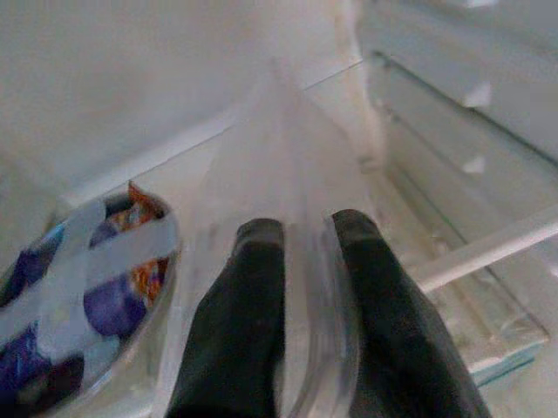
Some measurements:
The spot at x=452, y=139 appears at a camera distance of 0.25 meters.
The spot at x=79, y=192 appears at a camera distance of 0.36 meters.
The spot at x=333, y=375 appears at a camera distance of 0.07 meters.
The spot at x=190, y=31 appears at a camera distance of 0.29 meters.
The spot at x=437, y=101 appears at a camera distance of 0.25 meters.
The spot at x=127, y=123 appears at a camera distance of 0.33 meters.
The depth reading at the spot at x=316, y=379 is 0.07 meters.
